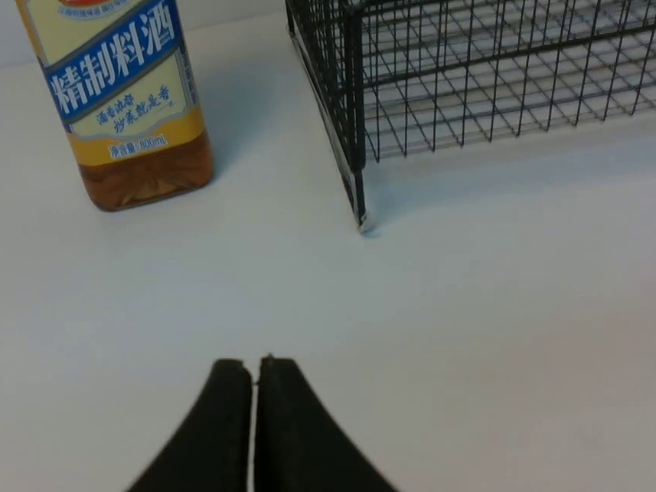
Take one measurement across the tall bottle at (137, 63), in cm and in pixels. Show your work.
Actual span ≈ 7.3 cm
Edge pixels: (46, 85), (187, 52)
Apparent span = sqrt((187 - 46)^2 + (85 - 52)^2) = 145 px
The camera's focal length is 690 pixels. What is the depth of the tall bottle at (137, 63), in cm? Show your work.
Distance from the camera = focal length * actual span / apparent span = 690 * 7.3 / 145 = 34.7 cm
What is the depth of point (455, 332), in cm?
30.5
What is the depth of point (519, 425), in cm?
27.0
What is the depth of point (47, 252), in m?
0.384
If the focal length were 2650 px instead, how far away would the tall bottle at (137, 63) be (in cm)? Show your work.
Distance from the camera = focal length * actual span / apparent span = 2650 * 7.3 / 145 = 133.4 cm
